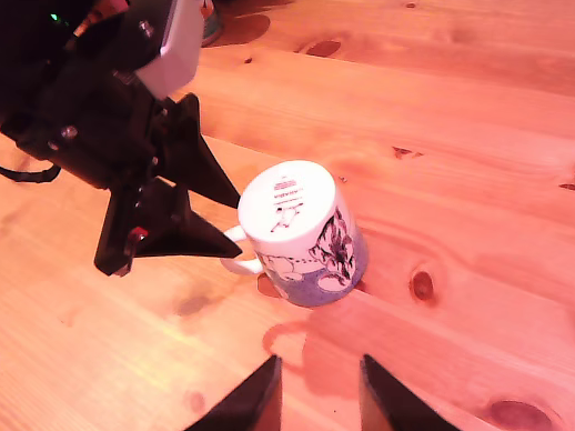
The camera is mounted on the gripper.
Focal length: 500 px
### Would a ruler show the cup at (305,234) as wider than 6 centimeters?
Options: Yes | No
Yes

